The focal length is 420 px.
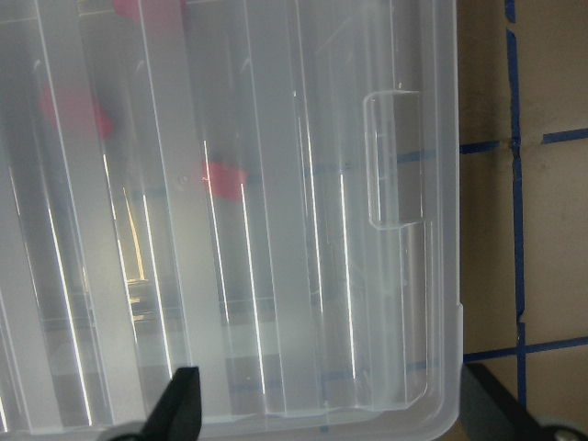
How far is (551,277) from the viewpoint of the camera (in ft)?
1.57

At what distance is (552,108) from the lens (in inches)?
17.41

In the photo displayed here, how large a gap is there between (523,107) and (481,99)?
4.5 cm

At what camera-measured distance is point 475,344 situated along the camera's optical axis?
49.1 centimetres

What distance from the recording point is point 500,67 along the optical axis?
0.43 m

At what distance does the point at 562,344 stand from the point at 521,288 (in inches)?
3.58

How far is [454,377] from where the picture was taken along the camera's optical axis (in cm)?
42.4

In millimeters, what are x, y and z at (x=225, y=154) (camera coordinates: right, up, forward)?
(-68, 58, 393)

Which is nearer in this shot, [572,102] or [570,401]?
[572,102]

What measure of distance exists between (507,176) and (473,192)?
1.56 inches

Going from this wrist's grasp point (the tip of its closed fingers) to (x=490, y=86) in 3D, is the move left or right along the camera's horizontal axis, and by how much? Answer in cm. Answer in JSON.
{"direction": "right", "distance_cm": 18.5}

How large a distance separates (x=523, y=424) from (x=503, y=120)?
398mm

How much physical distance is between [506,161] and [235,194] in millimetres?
288

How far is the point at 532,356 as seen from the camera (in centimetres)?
49.7

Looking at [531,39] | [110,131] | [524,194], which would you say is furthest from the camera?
[524,194]

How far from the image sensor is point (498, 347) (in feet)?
1.62

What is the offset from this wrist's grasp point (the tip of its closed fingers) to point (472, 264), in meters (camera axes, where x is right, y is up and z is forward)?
(0.182, 0.008, 0.313)

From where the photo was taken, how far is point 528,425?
0.11 m

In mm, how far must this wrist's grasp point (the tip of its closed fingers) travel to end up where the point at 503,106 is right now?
387

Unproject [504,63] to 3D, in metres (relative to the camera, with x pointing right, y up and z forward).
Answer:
(0.209, 0.157, 0.431)

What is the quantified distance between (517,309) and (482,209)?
12.7cm

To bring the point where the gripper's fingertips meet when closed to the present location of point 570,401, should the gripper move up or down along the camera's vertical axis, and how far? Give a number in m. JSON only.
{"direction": "down", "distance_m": 0.162}

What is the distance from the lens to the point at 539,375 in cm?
50.2

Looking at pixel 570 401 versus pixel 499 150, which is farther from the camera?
pixel 570 401

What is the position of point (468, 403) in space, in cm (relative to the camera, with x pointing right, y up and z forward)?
(5.5, -6.1, 13.9)

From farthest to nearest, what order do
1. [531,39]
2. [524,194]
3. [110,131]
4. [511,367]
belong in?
1. [511,367]
2. [524,194]
3. [531,39]
4. [110,131]

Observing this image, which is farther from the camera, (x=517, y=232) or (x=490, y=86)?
(x=517, y=232)
